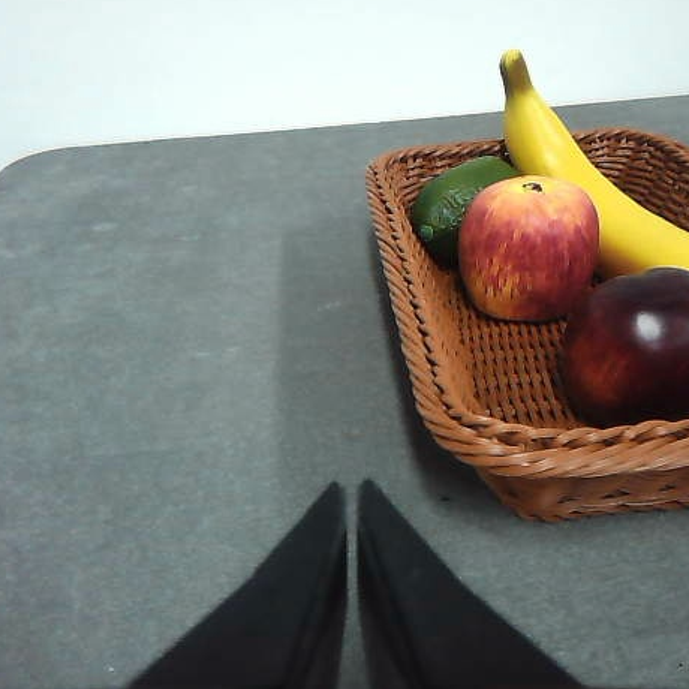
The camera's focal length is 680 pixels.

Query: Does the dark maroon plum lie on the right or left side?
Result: Right.
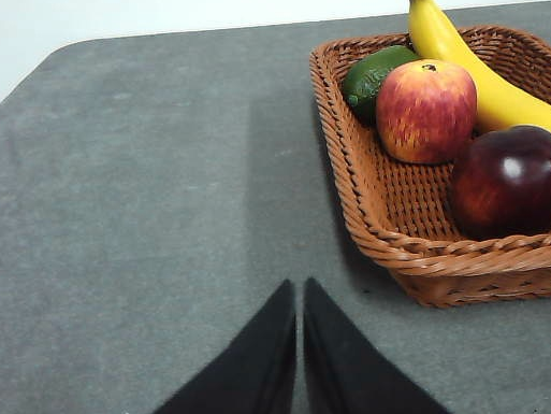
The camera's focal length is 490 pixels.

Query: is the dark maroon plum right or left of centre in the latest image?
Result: Right.
